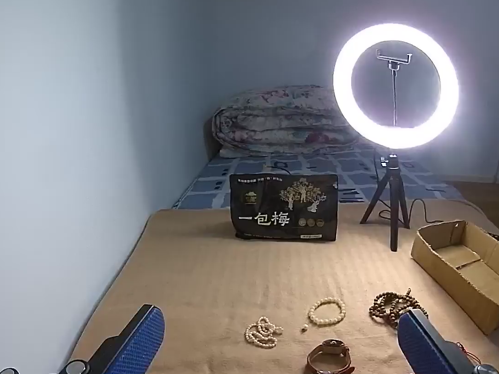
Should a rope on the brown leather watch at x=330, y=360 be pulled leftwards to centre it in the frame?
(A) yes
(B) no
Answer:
A
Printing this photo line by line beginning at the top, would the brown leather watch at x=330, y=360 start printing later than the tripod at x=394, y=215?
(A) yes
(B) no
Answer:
A
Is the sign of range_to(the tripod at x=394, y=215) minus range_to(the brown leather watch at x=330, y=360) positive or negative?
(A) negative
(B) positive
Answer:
B
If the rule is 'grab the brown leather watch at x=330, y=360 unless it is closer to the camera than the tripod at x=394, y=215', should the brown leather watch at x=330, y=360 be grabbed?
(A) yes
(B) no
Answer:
B
